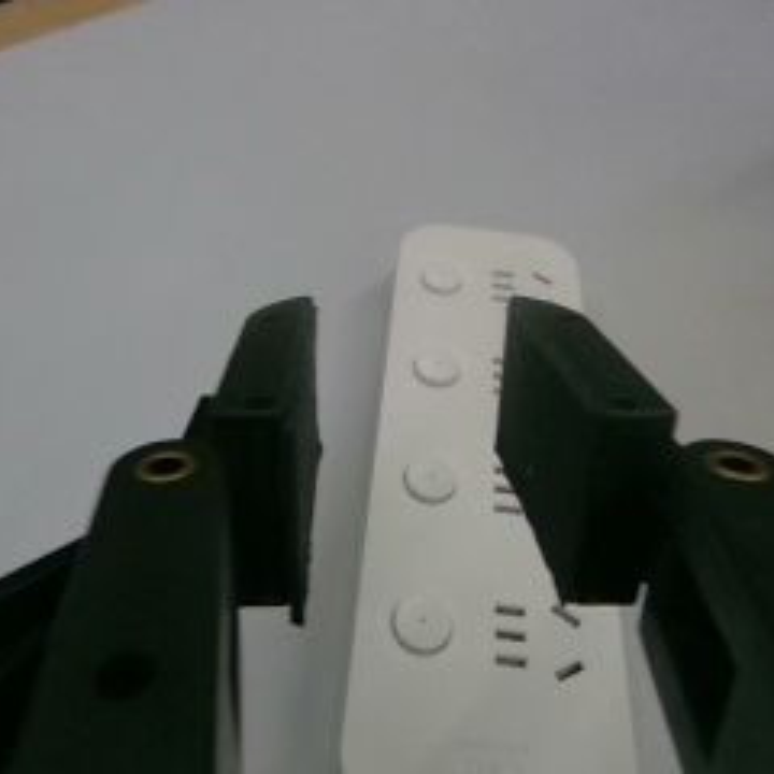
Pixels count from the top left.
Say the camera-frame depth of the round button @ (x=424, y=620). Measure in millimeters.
176 mm
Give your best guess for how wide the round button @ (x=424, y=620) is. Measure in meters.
0.015 m
